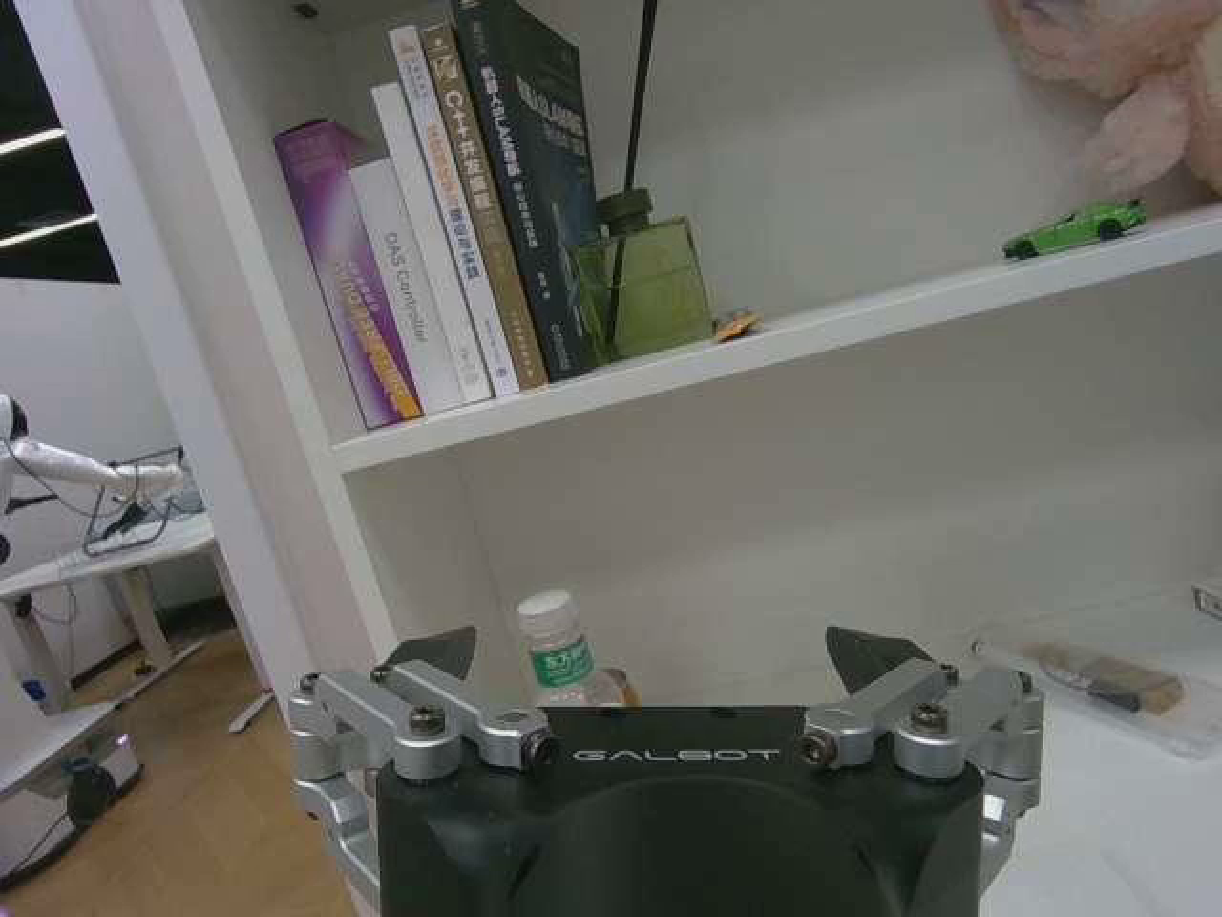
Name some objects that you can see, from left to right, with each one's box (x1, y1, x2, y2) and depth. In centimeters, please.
- book: [275, 120, 422, 430]; 48.9 cm
- book: [349, 159, 464, 415]; 50.1 cm
- book: [370, 82, 493, 403]; 47.2 cm
- book: [390, 25, 519, 395]; 46.6 cm
- book: [420, 23, 548, 390]; 48.4 cm
- book: [453, 0, 600, 380]; 50.0 cm
- clear plastic bottle: [517, 590, 624, 707]; 51.1 cm
- green glass bottle: [571, 189, 712, 363]; 55.2 cm
- clear plastic box: [972, 596, 1222, 760]; 58.7 cm
- pink plush toy: [989, 0, 1222, 197]; 54.7 cm
- green toy car: [1002, 199, 1146, 260]; 47.6 cm

